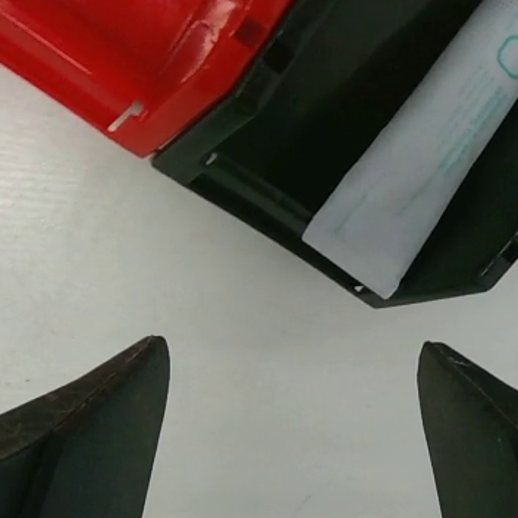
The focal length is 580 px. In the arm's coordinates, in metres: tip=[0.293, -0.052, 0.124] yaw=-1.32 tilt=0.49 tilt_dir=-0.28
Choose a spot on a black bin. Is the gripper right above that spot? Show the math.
Black bin: pixel (320, 75)
Where the gripper would land: (233, 227)
Error right in the image ~ 0.043 m
Error up in the image ~ 0.053 m
Image right, in the arm's axes = (cos(yaw), sin(yaw)) = (cos(-1.32), sin(-1.32)) = (0.248, -0.969)
Image up, in the arm's axes = (-sin(yaw), cos(yaw)) = (0.969, 0.248)
Move = error right * image right + error up * image up = 0.043 * (0.248, -0.969) + 0.053 * (0.969, 0.248) = (0.062, -0.029) m
New position = tip + move = (0.293, -0.052) + (0.062, -0.029) = (0.355, -0.081) m
Length of the move = sqrt(0.062**2 + (-0.029)**2) = 0.068 m
Lined up (within 0.02 m)? 0.068 >= 0.02, so no
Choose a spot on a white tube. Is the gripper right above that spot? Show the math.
White tube: pixel (452, 104)
Where the gripper would land: (233, 227)
Error right in the image ~ 0.085 m
Error up in the image ~ 0.045 m
Image right, in the arm's axes = (cos(yaw), sin(yaw)) = (cos(-1.32), sin(-1.32)) = (0.248, -0.969)
Image up, in the arm's axes = (-sin(yaw), cos(yaw)) = (0.969, 0.248)
Move = error right * image right + error up * image up = 0.085 * (0.248, -0.969) + 0.045 * (0.969, 0.248) = (0.065, -0.071) m
New position = tip + move = (0.293, -0.052) + (0.065, -0.071) = (0.358, -0.123) m
Length of the move = sqrt(0.065**2 + (-0.071)**2) = 0.096 m
Lined up (within 0.02 m)? 0.096 >= 0.02, so no
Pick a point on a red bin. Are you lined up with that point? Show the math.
Red bin: pixel (129, 2)
Where the gripper would land: (233, 227)
Error right in the image ~ -0.030 m
Error up in the image ~ 0.080 m
Image right, in the arm's axes = (cos(yaw), sin(yaw)) = (cos(-1.32), sin(-1.32)) = (0.248, -0.969)
Image up, in the arm's axes = (-sin(yaw), cos(yaw)) = (0.969, 0.248)
Move = error right * image right + error up * image up = -0.030 * (0.248, -0.969) + 0.080 * (0.969, 0.248) = (0.070, 0.049) m
New position = tip + move = (0.293, -0.052) + (0.070, 0.049) = (0.363, -0.003) m
Length of the move = sqrt(0.070**2 + 0.049**2) = 0.085 m
Lined up (within 0.02 m)? 0.085 >= 0.02, so no
